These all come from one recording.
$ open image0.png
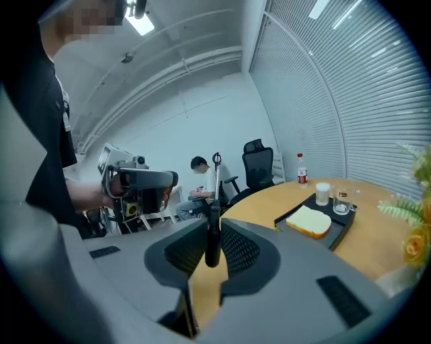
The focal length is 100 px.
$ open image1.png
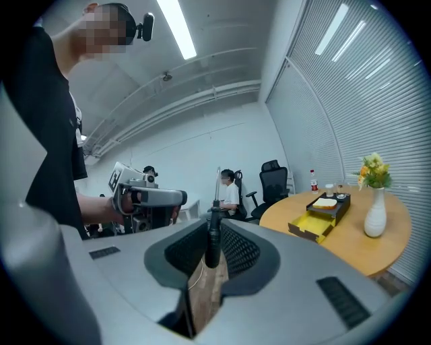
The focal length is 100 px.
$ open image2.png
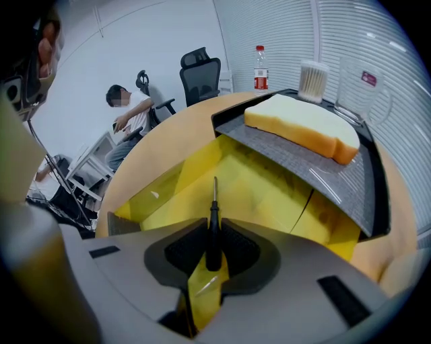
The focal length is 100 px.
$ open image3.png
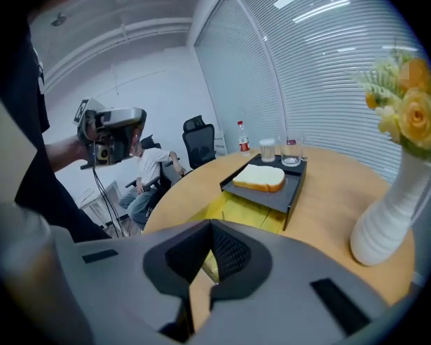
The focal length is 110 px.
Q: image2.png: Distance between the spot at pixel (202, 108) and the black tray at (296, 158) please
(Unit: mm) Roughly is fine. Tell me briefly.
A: My estimate is 425 mm.
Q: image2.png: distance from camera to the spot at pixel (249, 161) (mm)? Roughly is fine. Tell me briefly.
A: It's about 158 mm away.
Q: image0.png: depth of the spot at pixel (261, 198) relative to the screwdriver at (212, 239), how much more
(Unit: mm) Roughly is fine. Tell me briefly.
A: Around 542 mm deeper.
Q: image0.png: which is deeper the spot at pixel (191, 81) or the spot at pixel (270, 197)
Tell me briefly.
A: The spot at pixel (191, 81) is further.
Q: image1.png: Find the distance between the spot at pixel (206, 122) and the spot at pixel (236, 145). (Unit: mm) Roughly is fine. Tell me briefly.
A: roughly 895 mm
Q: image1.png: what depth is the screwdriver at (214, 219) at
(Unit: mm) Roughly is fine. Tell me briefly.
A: Looks like 105 mm.
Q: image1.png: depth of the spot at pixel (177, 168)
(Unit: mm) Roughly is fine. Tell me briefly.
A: Approximately 2286 mm.
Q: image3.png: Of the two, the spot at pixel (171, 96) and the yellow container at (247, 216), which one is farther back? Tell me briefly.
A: The spot at pixel (171, 96), I'd say.
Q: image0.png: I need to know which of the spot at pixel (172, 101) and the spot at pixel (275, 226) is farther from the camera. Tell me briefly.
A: That would be the spot at pixel (172, 101).
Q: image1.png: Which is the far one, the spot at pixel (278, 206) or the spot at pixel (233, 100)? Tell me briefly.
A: It would be the spot at pixel (233, 100).
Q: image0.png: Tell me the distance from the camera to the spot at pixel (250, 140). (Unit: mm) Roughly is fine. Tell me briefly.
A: It's roughly 1705 mm from the lens.
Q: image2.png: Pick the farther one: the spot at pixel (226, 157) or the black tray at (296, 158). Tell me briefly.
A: The spot at pixel (226, 157) is deeper.
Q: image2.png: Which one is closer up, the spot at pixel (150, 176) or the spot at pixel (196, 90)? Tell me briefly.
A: The spot at pixel (150, 176) is the nearer one.
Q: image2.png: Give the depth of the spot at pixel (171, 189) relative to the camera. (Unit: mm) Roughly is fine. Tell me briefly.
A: About 135 mm from the camera.
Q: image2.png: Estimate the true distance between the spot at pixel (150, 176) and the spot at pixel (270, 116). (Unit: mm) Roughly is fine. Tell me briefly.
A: I get 228 mm.
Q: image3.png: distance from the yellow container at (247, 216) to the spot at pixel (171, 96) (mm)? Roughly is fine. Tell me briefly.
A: roughly 1874 mm
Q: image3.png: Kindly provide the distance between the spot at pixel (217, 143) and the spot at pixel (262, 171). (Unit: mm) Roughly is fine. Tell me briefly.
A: ~1638 mm
